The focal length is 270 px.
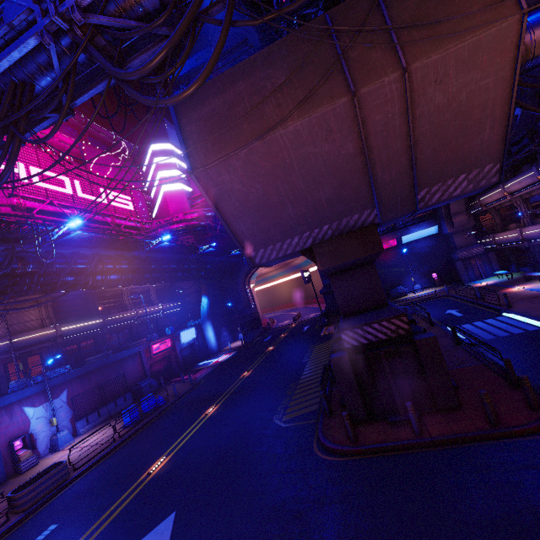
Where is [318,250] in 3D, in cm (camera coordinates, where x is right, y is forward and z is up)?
(209, 1165, 86)

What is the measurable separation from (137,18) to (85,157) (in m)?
34.5

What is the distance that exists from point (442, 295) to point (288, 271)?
45.2 metres

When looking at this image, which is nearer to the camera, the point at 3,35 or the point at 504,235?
the point at 3,35

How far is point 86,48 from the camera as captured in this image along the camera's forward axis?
7227 mm

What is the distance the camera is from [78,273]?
19.0 m

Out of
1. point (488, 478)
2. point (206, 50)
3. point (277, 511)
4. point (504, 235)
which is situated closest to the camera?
point (488, 478)

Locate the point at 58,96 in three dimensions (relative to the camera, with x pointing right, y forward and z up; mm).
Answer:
(-6293, 8039, 5163)

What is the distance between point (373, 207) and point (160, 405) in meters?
20.9

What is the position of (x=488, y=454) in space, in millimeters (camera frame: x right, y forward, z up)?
(6228, 7680, -5244)

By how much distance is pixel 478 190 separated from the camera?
10.5m

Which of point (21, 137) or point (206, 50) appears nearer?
point (21, 137)

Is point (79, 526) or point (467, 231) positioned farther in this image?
point (467, 231)

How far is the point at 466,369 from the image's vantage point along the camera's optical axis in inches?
485

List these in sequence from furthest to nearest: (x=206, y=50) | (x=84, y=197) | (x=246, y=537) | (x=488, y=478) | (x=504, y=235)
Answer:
(x=206, y=50) > (x=84, y=197) > (x=504, y=235) > (x=246, y=537) > (x=488, y=478)

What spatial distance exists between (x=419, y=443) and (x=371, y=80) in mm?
11273

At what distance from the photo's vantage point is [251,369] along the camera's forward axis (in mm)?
24578

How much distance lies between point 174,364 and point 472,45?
34951 millimetres

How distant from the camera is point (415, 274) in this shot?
123 feet

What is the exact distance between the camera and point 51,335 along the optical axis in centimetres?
2533

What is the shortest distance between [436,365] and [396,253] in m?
30.9

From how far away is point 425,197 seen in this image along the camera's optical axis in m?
10.2

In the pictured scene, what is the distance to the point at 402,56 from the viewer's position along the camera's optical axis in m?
7.51
